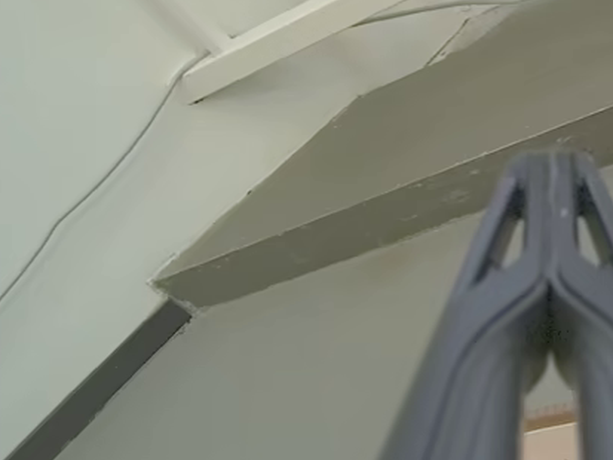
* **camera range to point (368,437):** 73.6 centimeters.
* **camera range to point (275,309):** 98.0 centimeters.
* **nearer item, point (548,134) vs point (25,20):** Point (548,134).
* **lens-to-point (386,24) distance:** 103.4 centimeters.
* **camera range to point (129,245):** 104.5 centimeters.
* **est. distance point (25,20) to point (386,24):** 43.9 centimeters.
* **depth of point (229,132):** 103.4 centimeters.
